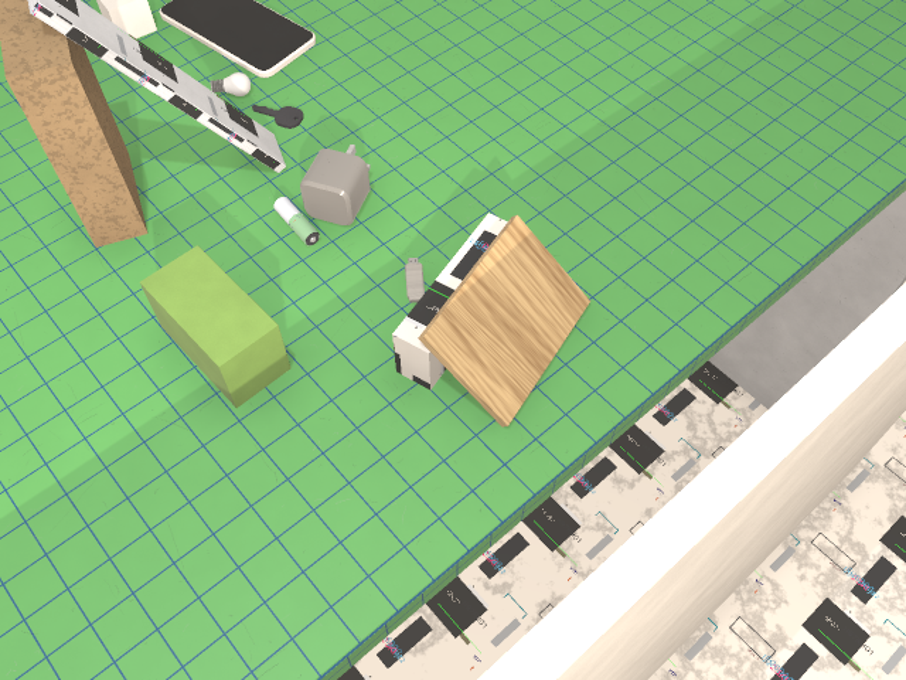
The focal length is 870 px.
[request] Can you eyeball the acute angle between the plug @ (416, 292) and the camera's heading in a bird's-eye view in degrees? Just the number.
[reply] 5
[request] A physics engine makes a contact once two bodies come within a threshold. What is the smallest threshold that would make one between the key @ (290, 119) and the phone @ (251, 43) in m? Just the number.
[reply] 0.040
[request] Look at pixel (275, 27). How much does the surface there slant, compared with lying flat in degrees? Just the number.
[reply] 0
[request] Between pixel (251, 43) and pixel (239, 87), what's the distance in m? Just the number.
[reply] 0.073
